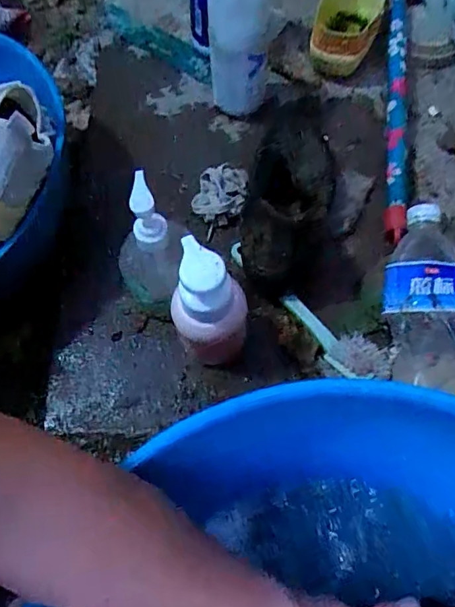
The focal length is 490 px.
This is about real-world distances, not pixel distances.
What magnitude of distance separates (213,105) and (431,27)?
0.314 m

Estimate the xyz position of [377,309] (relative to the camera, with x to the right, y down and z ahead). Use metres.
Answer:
(0.155, 0.008, 0.510)

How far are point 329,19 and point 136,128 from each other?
299 mm

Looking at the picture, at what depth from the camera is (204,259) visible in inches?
14.86

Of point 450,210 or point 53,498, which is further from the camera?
point 450,210

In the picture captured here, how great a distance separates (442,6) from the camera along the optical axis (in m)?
0.657

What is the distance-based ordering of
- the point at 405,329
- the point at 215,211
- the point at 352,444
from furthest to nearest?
1. the point at 215,211
2. the point at 405,329
3. the point at 352,444

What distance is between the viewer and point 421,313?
463 mm

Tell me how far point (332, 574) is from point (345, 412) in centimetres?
15.6

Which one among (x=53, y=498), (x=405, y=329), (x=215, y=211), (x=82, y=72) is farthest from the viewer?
(x=82, y=72)

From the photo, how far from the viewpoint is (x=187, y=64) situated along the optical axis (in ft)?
2.228

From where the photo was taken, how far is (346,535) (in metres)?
0.389

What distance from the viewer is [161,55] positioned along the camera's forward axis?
2.259 feet

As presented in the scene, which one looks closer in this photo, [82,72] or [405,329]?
[405,329]

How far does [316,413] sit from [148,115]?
494 mm

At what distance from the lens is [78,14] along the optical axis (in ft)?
2.602

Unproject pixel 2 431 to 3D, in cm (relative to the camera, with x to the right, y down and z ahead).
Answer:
(-9.5, 5.4, 20.1)

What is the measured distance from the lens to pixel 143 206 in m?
0.391

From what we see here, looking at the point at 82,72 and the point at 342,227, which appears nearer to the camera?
the point at 342,227

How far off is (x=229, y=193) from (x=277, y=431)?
1.018ft

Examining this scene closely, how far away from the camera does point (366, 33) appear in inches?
25.42

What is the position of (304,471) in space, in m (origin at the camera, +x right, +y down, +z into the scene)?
(0.060, 0.133, 0.381)

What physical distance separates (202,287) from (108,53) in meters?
0.503
